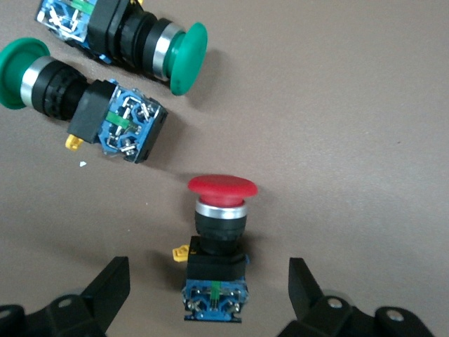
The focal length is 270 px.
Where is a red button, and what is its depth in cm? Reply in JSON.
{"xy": [219, 191], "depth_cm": 13.9}
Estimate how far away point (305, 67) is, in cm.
16.5
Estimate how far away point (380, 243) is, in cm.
17.7
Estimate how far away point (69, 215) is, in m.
0.17
